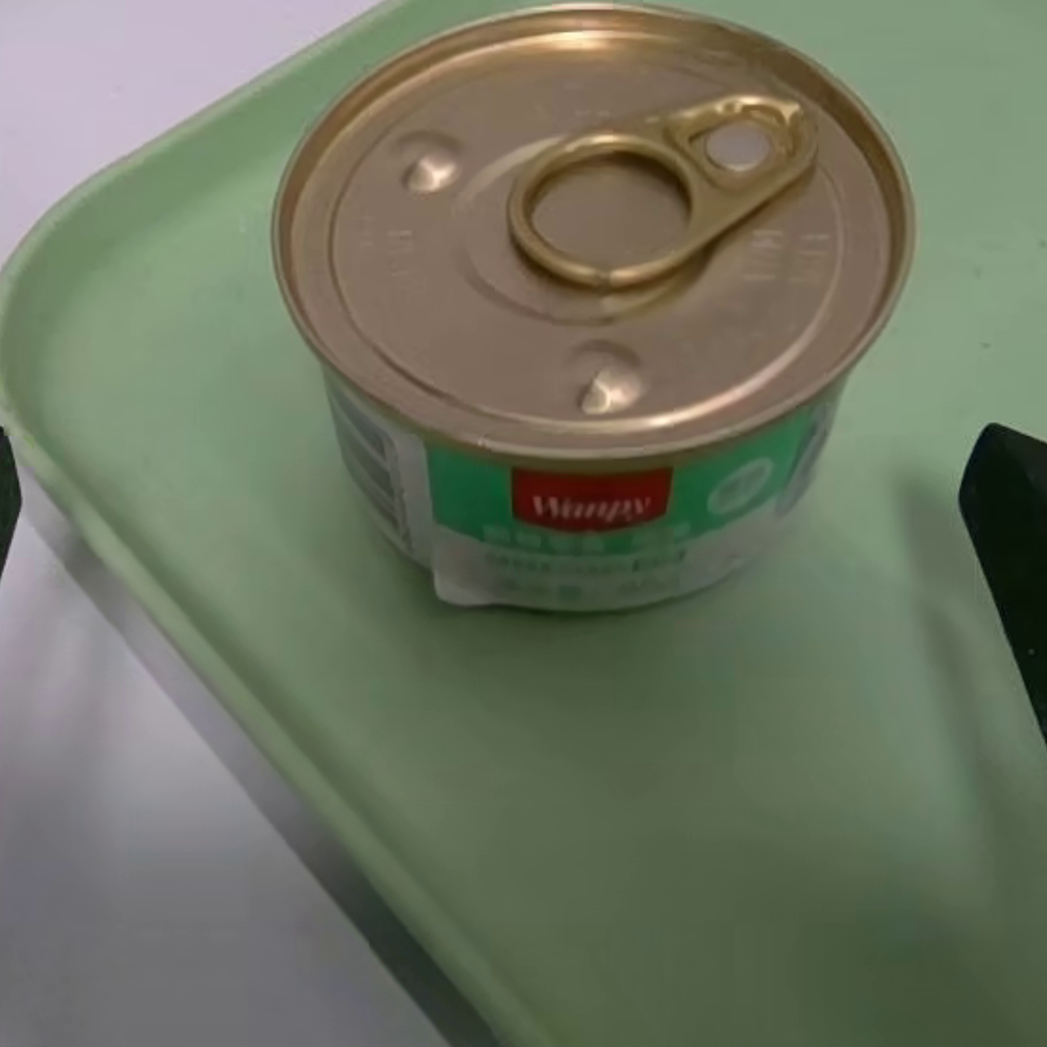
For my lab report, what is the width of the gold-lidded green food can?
63 millimeters
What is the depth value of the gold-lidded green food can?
133 millimeters
